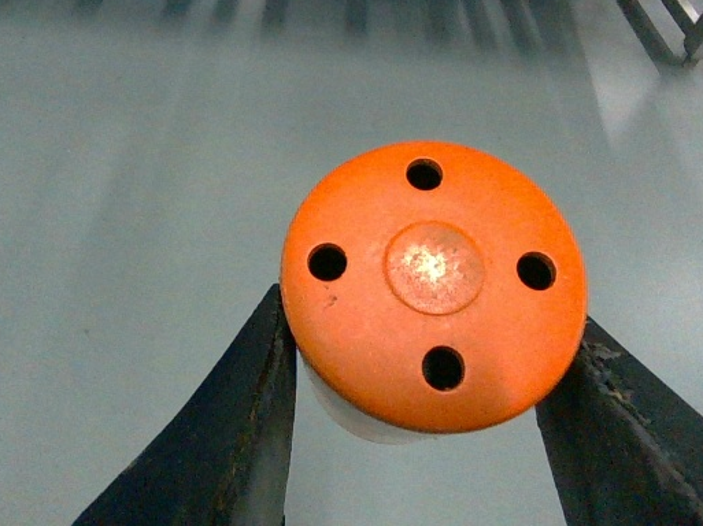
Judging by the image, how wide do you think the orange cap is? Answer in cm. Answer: Looks like 4.2 cm.
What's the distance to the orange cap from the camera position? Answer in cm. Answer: The orange cap sits about 7.4 cm away.
